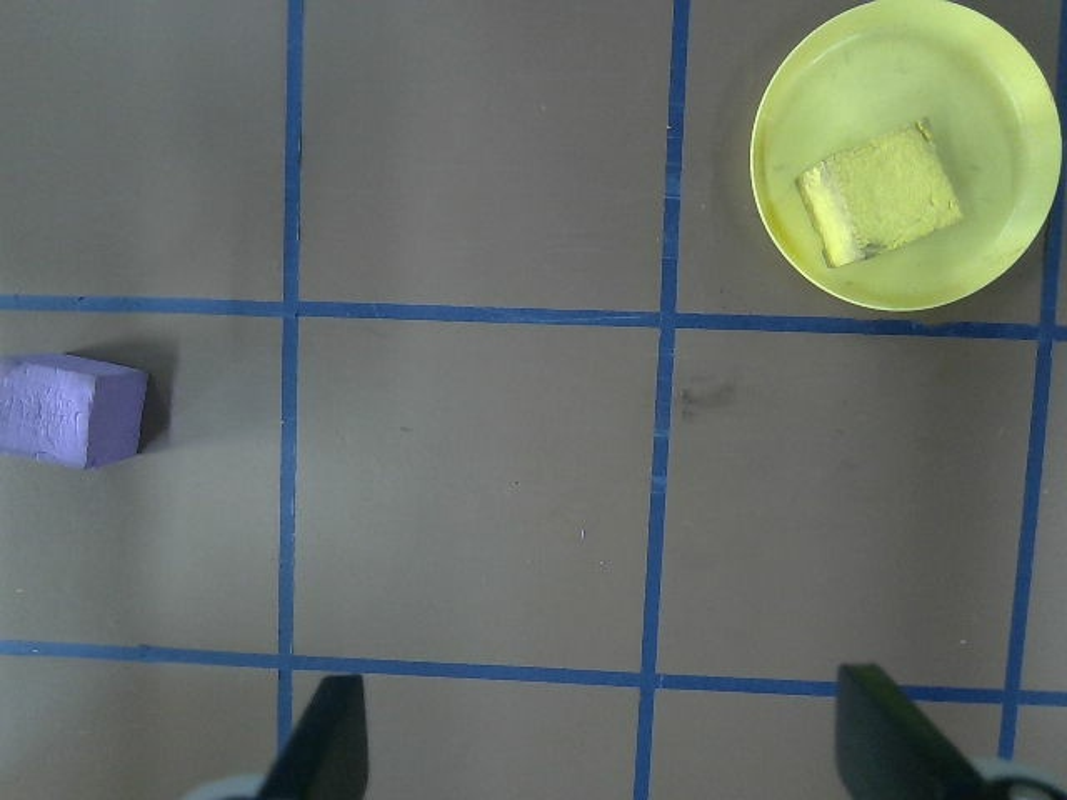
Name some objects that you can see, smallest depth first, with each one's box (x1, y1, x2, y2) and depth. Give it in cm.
- yellow block: [797, 120, 964, 267]; 41.5 cm
- purple block: [0, 353, 147, 468]; 45.1 cm
- yellow plate: [750, 0, 1062, 310]; 46.8 cm

